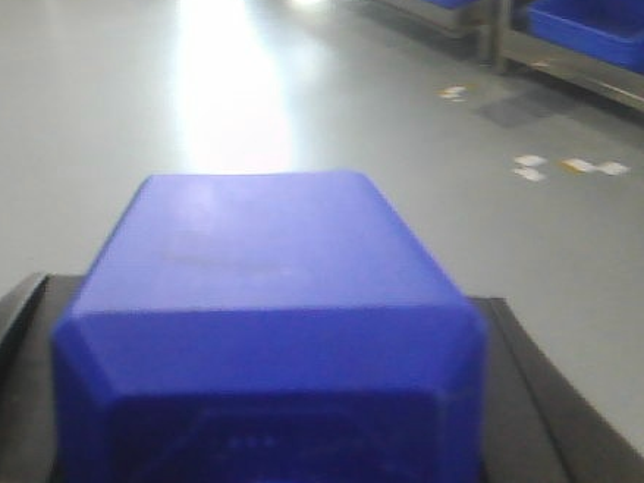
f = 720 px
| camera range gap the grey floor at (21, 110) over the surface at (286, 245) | 2.42m. |
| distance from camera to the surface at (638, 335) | 1.54m. |
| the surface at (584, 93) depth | 2.43m. |
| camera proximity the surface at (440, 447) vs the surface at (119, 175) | The surface at (440, 447). |
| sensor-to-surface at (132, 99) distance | 2.58m. |
